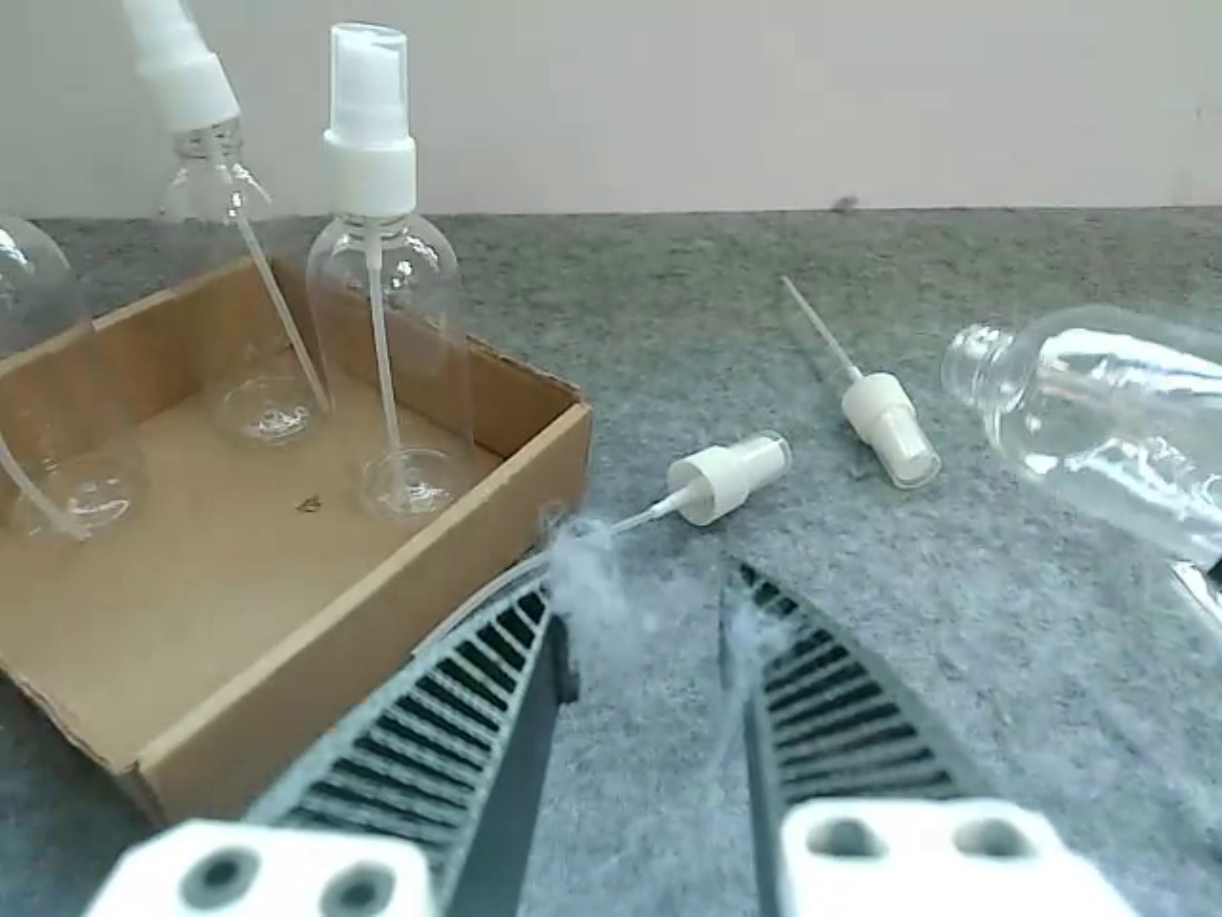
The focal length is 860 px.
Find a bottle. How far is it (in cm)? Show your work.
Pixel: (384, 285)
Edges: (307, 284), (453, 255)
Size in the image = sqrt((453 - 307)^2 + (284 - 255)^2) = 149 px
Actual size ≈ 3.9 cm
Distance = focal length * actual size / size in the image = 860 * 3.9 / 149 = 22.5 cm
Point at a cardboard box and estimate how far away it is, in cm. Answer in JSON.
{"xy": [193, 640], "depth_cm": 23.7}
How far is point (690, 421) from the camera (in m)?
0.325
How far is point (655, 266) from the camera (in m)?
0.410
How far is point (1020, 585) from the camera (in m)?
0.274
